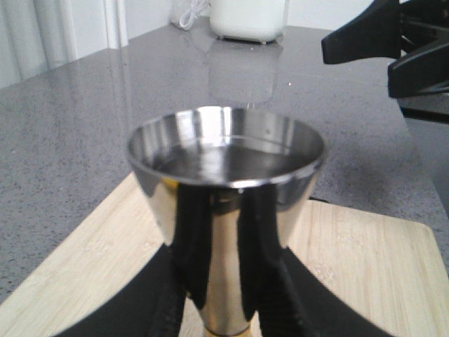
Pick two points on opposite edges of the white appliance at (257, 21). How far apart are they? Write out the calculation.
True span ≈ 20.7 cm
Endpoints: (210, 21), (285, 21)
Span in the image = 285 - 210 = 75 px
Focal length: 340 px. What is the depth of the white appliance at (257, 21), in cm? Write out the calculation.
Distance = focal length · true span / span in the image = 340 · 20.7 / 75 = 93.8 cm
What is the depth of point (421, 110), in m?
0.724
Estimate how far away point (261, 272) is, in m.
0.082
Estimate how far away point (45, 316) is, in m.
0.205
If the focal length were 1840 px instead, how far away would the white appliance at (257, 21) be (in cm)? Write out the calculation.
Distance = focal length · true span / span in the image = 1840 · 20.7 / 75 = 507.8 cm
